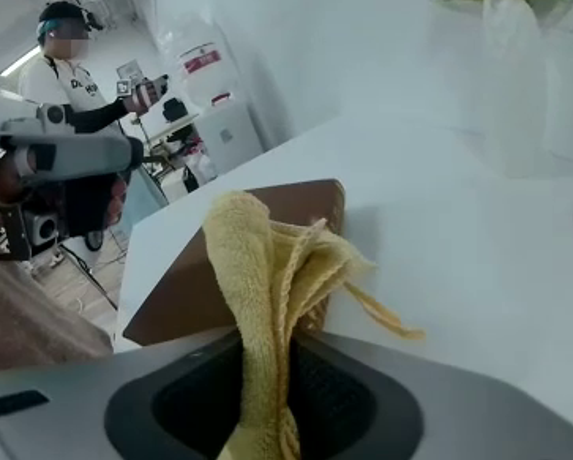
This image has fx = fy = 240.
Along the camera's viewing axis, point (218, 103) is one hundred twelve centimetres out.
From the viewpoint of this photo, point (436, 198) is twenty-seven centimetres away.
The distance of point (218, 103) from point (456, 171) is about one hundred seventeen centimetres.
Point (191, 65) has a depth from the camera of ninety-six centimetres.
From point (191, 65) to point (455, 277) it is one hundred thirty centimetres.
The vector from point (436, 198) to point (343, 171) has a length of sixteen centimetres.
